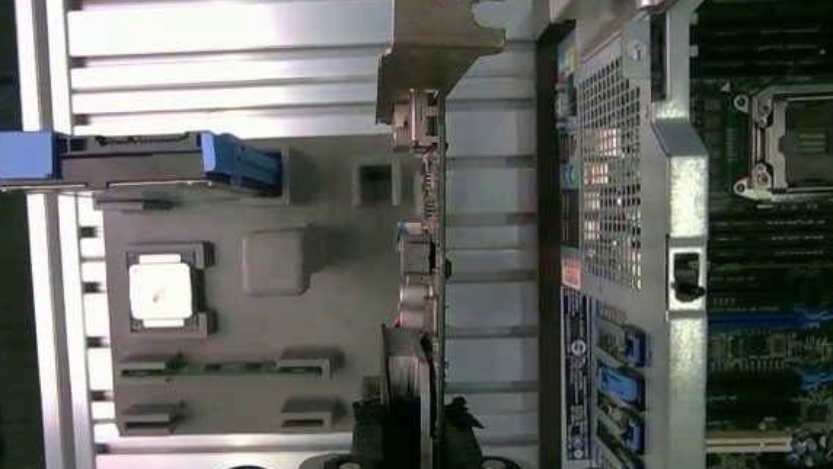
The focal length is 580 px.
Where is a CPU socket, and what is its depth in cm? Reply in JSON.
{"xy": [801, 124], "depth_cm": 37.0}
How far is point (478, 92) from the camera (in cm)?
39.7
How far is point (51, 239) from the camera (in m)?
0.412
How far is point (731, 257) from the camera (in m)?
0.377
